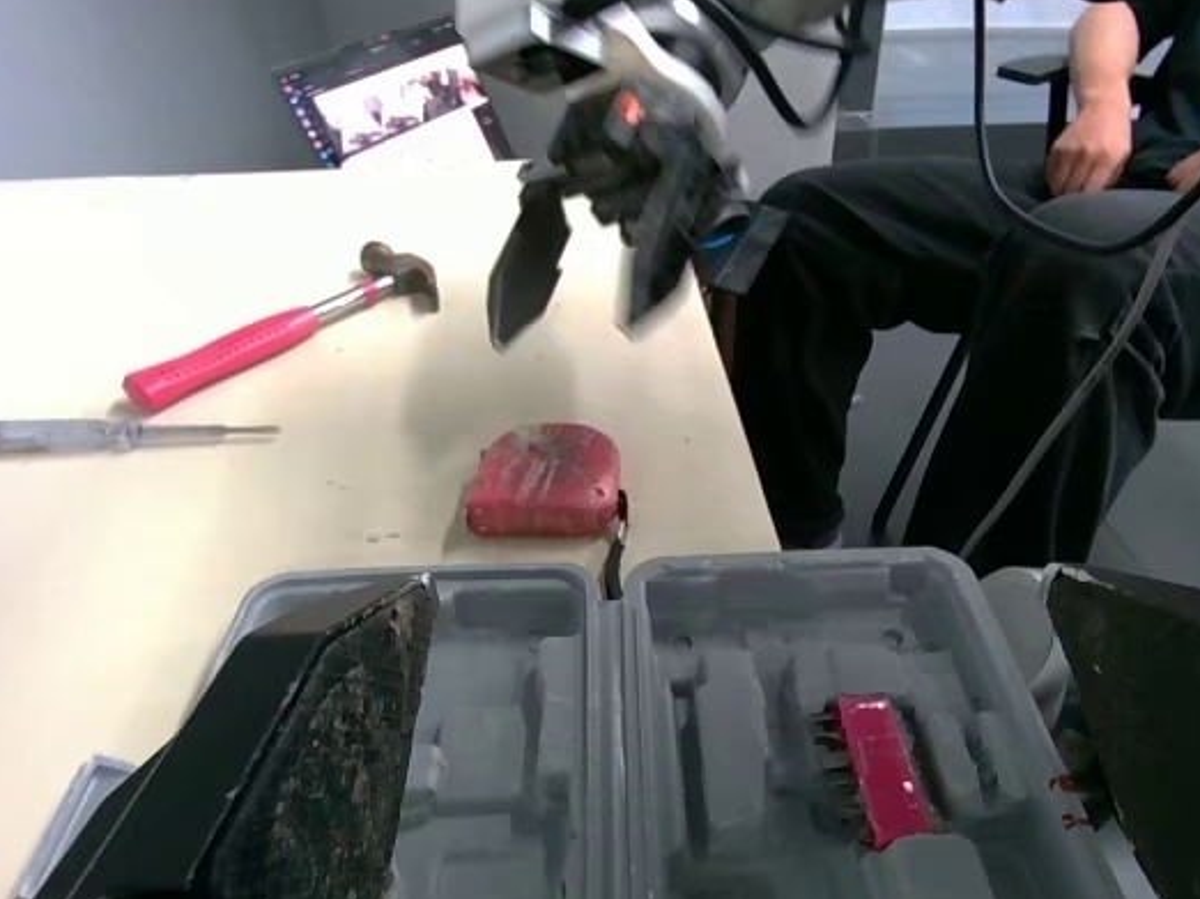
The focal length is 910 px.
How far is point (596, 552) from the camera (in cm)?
33.6
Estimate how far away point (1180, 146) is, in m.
1.008
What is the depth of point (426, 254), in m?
0.550
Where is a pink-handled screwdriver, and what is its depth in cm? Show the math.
Location: (394, 272)
Opposite edges: (125, 378), (430, 266)
Size in pixels = sqrt((430 - 125)^2 + (378 - 266)^2) = 325 px
True size ≈ 16.4 cm
Distance from the camera = focal length * true size / size in pixels = 910 * 16.4 / 325 = 45.9 cm
